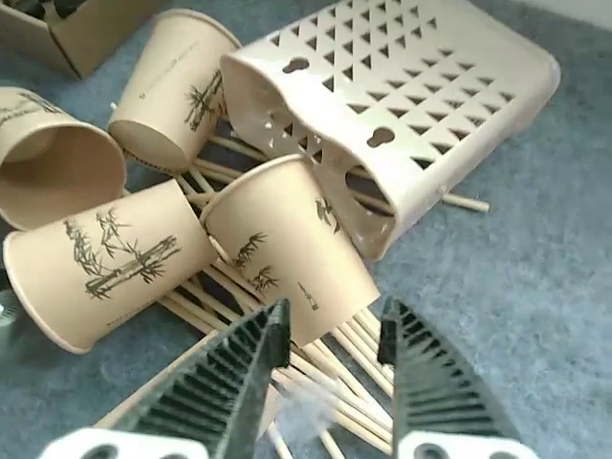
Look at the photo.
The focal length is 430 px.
What size is the paper cup located at 273,224 along its longest edge (cm)? -> 8.6 cm.
With the gripper opened to 12 cm, will the paper cup located at 273,224 fit between the fingers? True or false? -> True.
Range to the beige basket (cm)? -> 24.7 cm.
Am I right that the tan cup located at 86,272 is wider than 2.5 cm? True or false? -> True.
What's the distance to the tan cup located at 86,272 from the camera position (cm)? -> 20.4 cm.
What distance is there between the tan cup located at 86,272 and the beige basket located at 403,90 (cm)? -> 19.1 cm.
